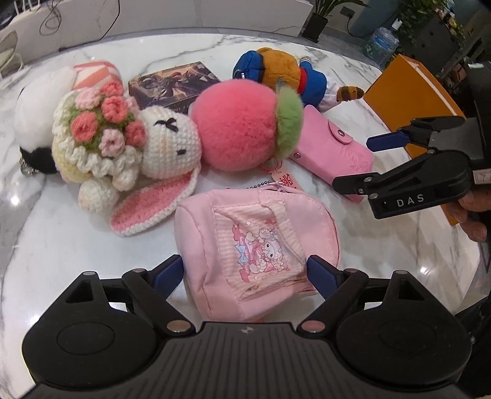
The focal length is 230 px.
### Which direction, as seen by the camera, would carry the pink zip pouch toward the crocheted white bunny rather than away from it: left or right?
1) right 2) left
2

### In a mirrored copy of this image, which would be further right, the pink zip pouch or the crocheted white bunny?
1) the pink zip pouch 2) the crocheted white bunny
2

